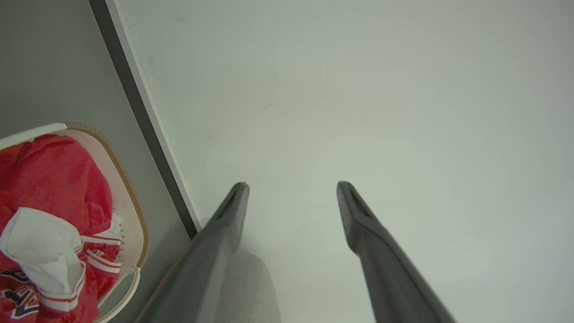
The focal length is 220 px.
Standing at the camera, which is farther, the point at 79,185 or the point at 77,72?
the point at 77,72

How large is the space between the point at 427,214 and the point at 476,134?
0.889 feet

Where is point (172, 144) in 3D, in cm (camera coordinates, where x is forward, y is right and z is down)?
(63.6, -33.8, -7.8)

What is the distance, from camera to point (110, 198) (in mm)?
398

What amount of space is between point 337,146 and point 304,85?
18.2cm

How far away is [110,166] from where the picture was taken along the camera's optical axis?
37.8cm

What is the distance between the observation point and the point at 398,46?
449mm

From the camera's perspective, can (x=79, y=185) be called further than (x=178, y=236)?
No

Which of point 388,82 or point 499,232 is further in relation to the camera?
point 499,232

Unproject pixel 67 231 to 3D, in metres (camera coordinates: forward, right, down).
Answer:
(0.305, -0.324, 0.089)

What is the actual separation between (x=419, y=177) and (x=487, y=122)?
199mm

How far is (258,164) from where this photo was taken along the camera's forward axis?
64.2cm

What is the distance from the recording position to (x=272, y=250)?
0.840m

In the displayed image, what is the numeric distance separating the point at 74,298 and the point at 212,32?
0.522m

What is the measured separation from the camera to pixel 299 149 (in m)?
0.603

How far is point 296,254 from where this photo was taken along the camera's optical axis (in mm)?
840

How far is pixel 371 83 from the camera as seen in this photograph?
49.4 cm

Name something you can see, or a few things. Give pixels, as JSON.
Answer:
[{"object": "clothing", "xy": [41, 188]}]
